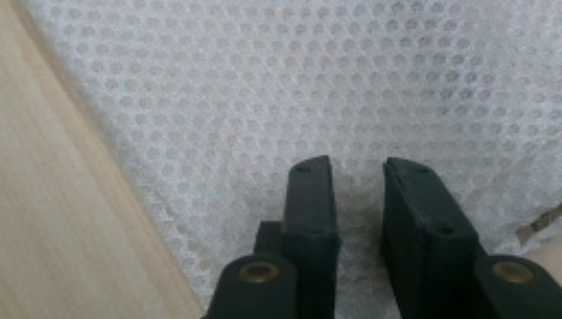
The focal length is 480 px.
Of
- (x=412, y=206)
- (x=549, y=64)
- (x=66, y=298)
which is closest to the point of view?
(x=412, y=206)

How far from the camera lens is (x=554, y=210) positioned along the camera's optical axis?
0.307 ft

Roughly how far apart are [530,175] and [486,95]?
0.74 inches

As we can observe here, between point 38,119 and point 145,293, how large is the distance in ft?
0.17

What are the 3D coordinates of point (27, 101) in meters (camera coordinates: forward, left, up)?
(0.124, 0.063, 0.014)

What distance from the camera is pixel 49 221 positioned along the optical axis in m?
0.12

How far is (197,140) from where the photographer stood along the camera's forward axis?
10.2cm

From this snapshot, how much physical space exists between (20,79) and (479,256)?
0.381 ft

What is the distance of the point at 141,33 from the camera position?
4.22 inches

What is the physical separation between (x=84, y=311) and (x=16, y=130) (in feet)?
0.16

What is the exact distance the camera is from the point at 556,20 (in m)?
0.10

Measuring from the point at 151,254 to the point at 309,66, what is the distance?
5.8cm

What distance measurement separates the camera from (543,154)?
93 mm

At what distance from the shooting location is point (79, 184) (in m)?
0.12

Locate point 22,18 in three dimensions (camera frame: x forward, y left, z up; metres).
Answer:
(0.127, 0.066, 0.036)

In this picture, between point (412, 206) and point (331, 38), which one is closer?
point (412, 206)

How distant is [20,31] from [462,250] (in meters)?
0.12

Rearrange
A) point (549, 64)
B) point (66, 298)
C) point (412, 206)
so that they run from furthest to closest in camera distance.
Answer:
point (66, 298) → point (549, 64) → point (412, 206)

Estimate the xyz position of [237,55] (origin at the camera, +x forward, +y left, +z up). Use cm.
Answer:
(10.4, 0.9, 2.2)

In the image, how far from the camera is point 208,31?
0.347ft

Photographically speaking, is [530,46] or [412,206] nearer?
[412,206]

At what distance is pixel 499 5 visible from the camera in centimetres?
10.0
